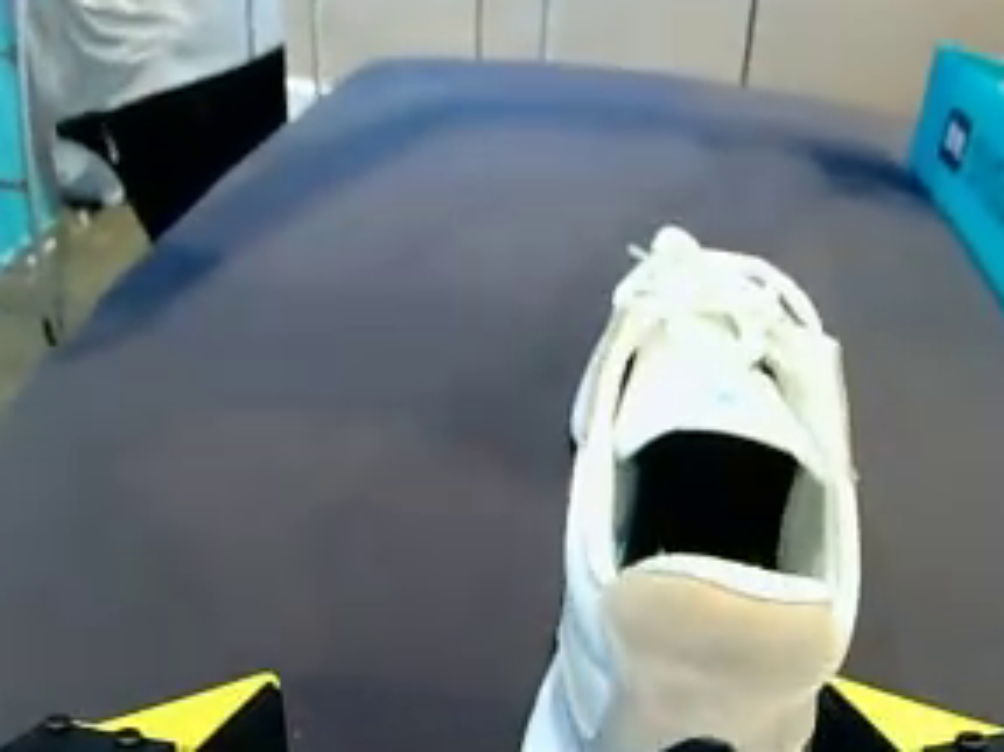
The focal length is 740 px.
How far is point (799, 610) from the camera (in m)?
0.141
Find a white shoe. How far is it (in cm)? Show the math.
Position in the image: (739, 435)
Opposite edges: (572, 503), (859, 548)
Apparent size = √((859 − 572)² + (548 − 503)²) = 291 px
Actual size ≈ 8.4 cm
Depth = focal length × actual size ÷ apparent size = 740 × 8.4 ÷ 291 = 21.4 cm
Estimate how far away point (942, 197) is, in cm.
59.0
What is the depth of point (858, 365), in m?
0.406
